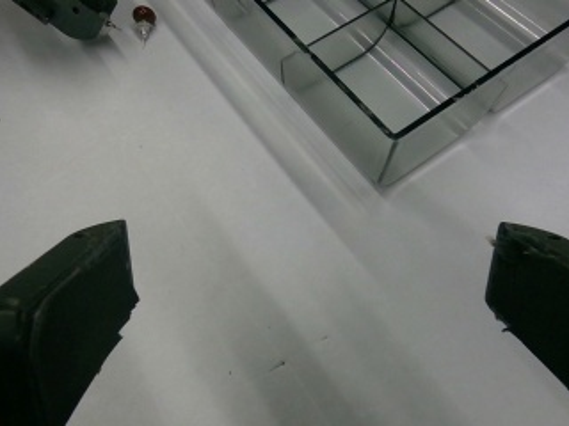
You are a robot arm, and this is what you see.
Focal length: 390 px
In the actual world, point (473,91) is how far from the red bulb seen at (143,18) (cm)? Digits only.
16.2
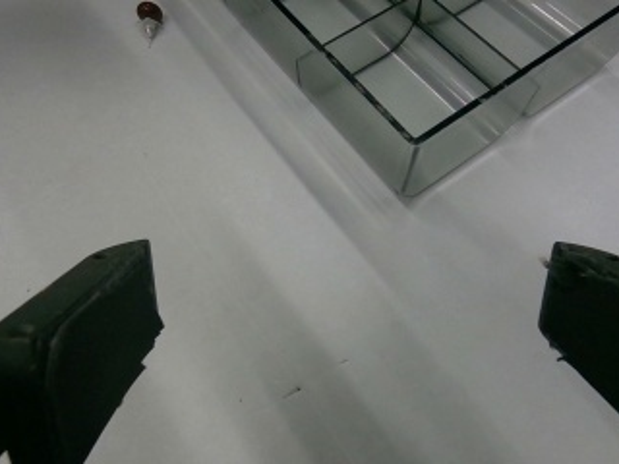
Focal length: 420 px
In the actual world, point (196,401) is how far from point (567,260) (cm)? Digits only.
11.5
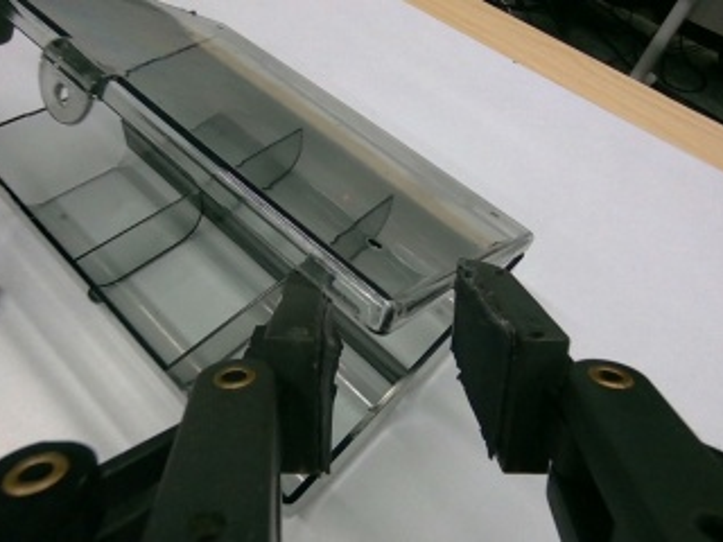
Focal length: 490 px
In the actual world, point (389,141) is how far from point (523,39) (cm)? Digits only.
27.0
